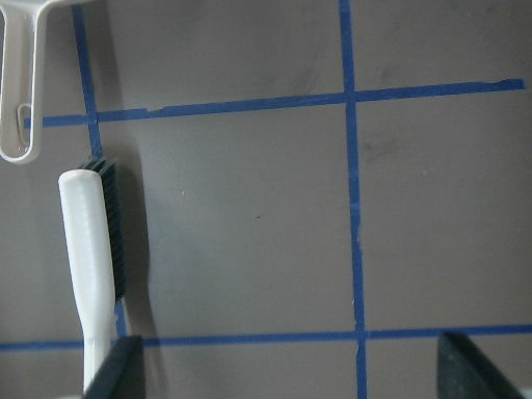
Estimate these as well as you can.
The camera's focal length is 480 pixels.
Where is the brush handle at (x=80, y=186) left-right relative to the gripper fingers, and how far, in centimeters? left 16.2
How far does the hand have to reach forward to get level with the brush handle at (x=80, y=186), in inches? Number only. 10.2
